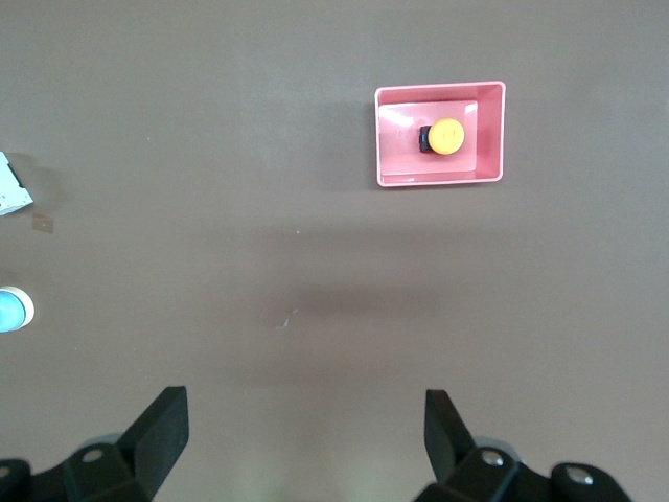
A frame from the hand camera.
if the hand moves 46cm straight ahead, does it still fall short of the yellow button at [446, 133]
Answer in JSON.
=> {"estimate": false}
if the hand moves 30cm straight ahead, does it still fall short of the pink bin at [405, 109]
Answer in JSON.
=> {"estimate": true}
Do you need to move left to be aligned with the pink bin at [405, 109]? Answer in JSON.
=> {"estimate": false}
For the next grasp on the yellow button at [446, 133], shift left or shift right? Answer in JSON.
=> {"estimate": "right"}
